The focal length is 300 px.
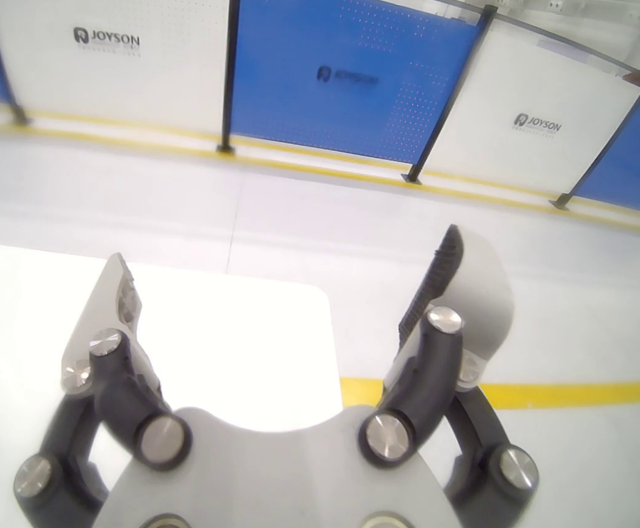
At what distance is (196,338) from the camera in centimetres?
39.5

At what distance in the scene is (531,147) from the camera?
2.29 metres

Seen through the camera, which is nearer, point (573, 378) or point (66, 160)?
point (573, 378)

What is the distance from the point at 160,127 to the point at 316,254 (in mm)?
1456

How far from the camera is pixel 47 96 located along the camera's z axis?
160.7cm

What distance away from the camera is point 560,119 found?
2.15 meters

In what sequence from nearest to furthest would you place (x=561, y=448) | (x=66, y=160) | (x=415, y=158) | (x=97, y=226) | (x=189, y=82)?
(x=561, y=448) → (x=97, y=226) → (x=66, y=160) → (x=189, y=82) → (x=415, y=158)

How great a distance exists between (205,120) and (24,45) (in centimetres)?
115.0

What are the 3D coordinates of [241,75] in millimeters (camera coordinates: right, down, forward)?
(-478, -1170, 1694)

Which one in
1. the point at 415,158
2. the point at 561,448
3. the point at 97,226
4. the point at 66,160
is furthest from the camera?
the point at 415,158

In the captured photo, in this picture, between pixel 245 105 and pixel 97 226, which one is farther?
pixel 245 105

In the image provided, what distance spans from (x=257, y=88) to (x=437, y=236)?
57.03 inches

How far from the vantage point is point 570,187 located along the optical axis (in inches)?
102.95

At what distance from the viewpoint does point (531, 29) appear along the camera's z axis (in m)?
1.70

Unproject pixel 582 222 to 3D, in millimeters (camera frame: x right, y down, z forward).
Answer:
(2058, -322, 2404)

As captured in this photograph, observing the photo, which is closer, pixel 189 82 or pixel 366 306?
pixel 366 306

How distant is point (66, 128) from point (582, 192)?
4.13m

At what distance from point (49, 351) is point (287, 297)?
1.057 ft

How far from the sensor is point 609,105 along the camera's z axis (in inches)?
82.69

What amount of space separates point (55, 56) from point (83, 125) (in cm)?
43.2

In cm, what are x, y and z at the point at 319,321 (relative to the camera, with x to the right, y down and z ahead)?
(-0.1, 8.7, 46.6)

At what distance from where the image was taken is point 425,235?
5.910 feet

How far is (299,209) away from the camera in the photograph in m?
1.69
